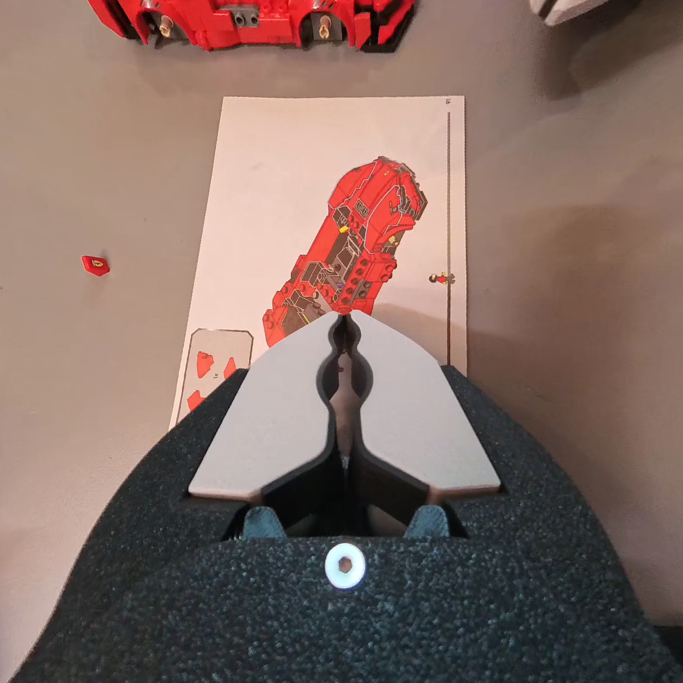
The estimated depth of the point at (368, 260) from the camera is 152 millimeters.
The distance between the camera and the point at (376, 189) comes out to 159 millimeters.
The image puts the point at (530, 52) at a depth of 167 millimeters.
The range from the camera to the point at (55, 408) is 150 millimeters.
